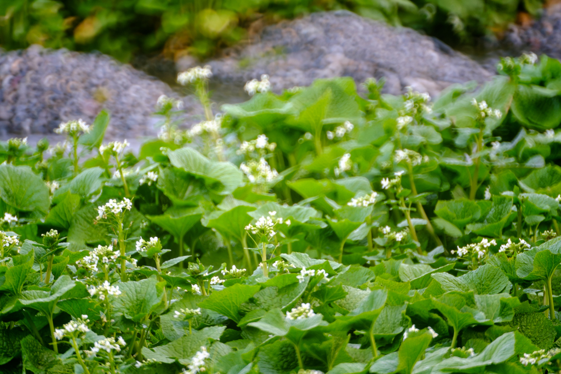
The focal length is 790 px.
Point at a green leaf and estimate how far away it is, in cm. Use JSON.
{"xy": [475, 281], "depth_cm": 119.6}
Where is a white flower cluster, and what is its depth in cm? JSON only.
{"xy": [475, 248], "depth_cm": 129.6}
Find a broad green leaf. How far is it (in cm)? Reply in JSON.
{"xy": [229, 300], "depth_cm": 112.8}
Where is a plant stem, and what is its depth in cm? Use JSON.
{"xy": [421, 208], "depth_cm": 160.6}
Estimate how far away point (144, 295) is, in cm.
115.0
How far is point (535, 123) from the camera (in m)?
1.837
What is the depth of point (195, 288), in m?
1.204
